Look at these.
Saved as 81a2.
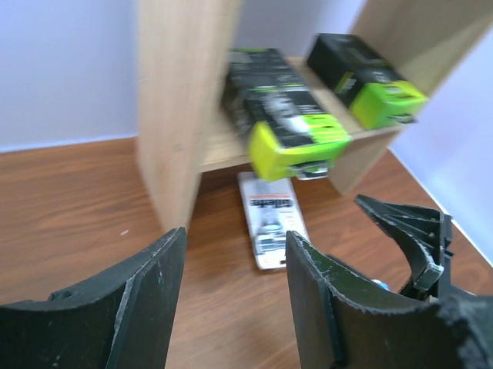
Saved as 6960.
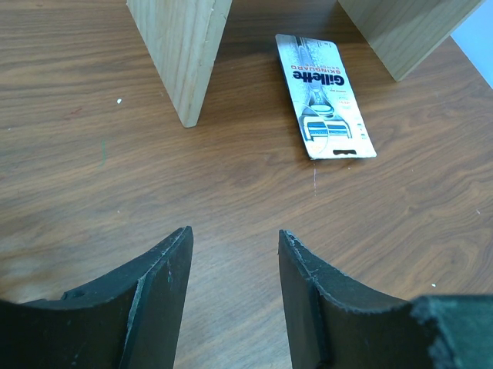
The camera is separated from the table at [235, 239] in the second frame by 30.6 cm.
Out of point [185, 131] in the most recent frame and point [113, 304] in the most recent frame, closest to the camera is point [113, 304] in the most recent frame.
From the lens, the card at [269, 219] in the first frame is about 54.5 cm away.
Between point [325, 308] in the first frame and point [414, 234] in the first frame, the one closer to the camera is point [325, 308] in the first frame.
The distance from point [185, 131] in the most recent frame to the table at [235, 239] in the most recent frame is 13.3 cm.
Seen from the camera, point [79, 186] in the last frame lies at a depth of 27.8 cm.
